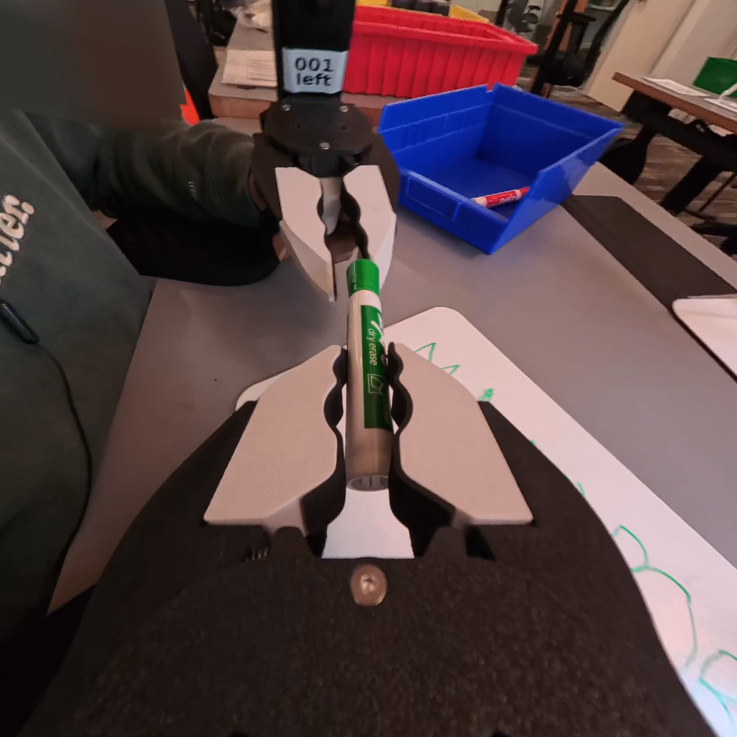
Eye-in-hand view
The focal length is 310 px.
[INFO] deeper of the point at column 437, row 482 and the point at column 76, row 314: The point at column 76, row 314
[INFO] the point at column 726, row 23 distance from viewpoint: 322.4 centimeters
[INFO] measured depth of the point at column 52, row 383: 17.3 centimeters
